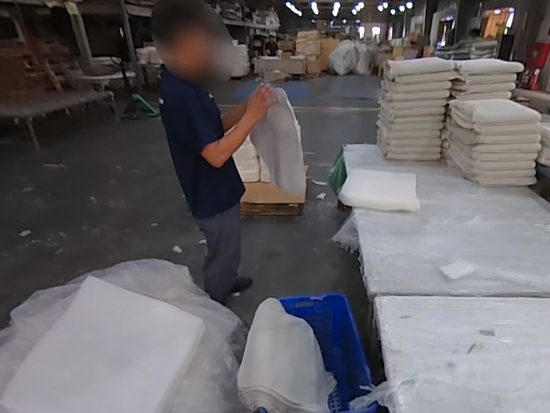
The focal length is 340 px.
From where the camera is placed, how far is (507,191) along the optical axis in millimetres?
1996

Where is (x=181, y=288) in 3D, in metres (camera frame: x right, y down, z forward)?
(-0.432, 0.384, 1.646)

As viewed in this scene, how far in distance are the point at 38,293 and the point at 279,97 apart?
4.568 ft

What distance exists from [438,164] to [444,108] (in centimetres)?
42.0

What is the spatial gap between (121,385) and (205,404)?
13.45 inches

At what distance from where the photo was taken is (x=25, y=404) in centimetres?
128.1

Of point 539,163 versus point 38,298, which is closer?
point 38,298

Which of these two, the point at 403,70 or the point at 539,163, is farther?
the point at 403,70

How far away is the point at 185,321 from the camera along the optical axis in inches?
59.66

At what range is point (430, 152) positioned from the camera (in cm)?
249.2

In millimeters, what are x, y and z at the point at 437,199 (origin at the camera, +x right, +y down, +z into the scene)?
(990, -45, 1950)

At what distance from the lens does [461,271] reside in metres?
1.32

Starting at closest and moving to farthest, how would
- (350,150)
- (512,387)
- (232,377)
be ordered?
(512,387)
(232,377)
(350,150)

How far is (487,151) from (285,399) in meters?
1.85

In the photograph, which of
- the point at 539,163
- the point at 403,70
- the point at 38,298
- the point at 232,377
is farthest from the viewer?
the point at 403,70

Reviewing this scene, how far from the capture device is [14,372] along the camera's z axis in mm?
1312

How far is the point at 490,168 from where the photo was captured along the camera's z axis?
6.673 ft

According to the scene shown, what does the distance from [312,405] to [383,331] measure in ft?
1.27

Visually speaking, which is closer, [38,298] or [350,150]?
[38,298]

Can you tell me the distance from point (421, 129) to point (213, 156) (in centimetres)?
176.8

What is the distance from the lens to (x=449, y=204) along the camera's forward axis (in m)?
1.89

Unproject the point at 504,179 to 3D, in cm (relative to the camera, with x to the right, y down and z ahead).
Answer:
(152.6, -18.2, 207.2)

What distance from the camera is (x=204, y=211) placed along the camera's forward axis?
163.5 centimetres
